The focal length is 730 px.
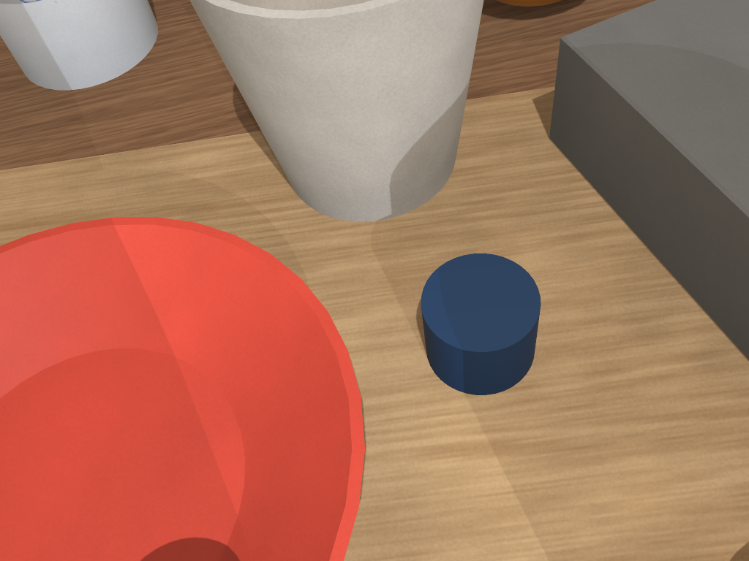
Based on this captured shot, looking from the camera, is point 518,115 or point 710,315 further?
point 518,115

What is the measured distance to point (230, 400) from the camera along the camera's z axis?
0.654 ft

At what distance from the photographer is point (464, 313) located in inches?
7.25

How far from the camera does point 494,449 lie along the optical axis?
0.187 meters

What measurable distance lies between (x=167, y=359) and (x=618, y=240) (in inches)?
5.48

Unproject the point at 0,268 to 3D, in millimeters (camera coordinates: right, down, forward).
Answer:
(-110, -4, 214)

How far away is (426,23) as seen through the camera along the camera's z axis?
0.561 feet

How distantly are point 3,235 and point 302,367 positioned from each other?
0.134m

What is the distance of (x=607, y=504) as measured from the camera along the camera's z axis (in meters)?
0.176

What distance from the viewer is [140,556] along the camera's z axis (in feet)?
0.582

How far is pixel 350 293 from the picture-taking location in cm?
22.1

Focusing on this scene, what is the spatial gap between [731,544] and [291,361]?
114 millimetres

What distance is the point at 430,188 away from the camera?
0.234m

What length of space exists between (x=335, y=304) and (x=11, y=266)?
9.6 cm

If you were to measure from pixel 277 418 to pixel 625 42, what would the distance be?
0.145 meters

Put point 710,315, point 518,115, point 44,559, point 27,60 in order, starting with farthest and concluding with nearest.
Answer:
point 27,60 > point 518,115 > point 710,315 > point 44,559

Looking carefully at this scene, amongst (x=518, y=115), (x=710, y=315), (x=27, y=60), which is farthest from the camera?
(x=27, y=60)

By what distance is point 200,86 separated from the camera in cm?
28.8

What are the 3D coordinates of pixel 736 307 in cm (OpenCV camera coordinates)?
(9.4, 0.7, 18.9)

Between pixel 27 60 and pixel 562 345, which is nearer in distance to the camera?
pixel 562 345

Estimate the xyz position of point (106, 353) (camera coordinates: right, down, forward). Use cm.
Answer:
(-7.9, 2.1, 21.4)

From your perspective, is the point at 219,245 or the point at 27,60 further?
the point at 27,60

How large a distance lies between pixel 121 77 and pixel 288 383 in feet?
0.572
